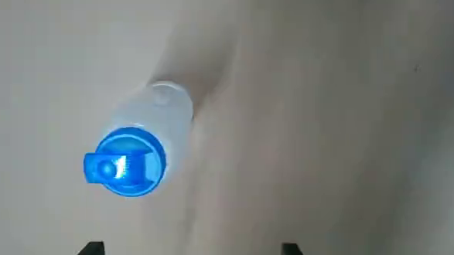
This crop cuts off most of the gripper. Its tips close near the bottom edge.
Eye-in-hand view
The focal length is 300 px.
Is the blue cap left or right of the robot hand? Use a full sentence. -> From the hand's current position, the blue cap is to the left.
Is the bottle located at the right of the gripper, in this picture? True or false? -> false
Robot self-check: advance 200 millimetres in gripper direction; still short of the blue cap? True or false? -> false
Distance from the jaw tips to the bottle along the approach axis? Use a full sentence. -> The approach-axis offset between the TCP and the bottle is 107 millimetres.
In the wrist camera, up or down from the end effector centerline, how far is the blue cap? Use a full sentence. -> Looking through the wrist camera, the vertical separation between the gripper's forward line and the blue cap is 27 millimetres up.
